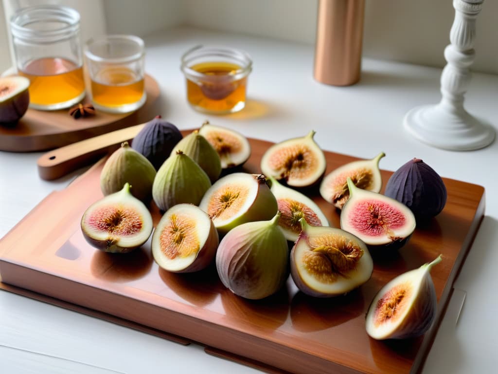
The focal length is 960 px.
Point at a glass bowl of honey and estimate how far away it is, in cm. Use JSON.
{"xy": [216, 79], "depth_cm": 84.8}
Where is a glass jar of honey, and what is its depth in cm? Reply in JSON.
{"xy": [49, 55], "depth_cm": 85.7}
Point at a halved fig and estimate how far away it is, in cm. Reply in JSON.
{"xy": [404, 306], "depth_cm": 58.6}
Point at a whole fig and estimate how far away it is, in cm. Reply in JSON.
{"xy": [417, 189], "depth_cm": 67.5}
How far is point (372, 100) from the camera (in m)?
0.904
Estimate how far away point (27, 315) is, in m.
0.636
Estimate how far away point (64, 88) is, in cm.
84.1
